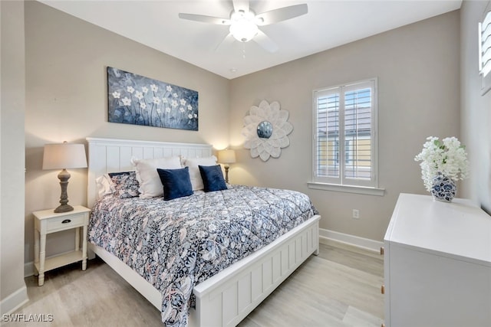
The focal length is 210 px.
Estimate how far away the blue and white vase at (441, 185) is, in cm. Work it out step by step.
Edges: (441, 173), (441, 201)
True size ≈ 19.6 cm
Size in pixels = 201 − 173 = 28 px
Depth = focal length × true size / size in pixels = 210 × 19.6 / 28 = 147.0 cm
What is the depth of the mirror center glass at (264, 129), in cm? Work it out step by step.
Edges: (264, 120), (264, 138)
True size ≈ 32.5 cm
Size in pixels = 138 − 120 = 18 px
Depth = focal length × true size / size in pixels = 210 × 32.5 / 18 = 379.2 cm
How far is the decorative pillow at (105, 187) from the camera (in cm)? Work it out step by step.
Edges: (100, 176), (108, 194)
True size ≈ 24.3 cm
Size in pixels = √((108 − 100)² + (194 − 176)²) = 20 px
Depth = focal length × true size / size in pixels = 210 × 24.3 / 20 = 255.2 cm
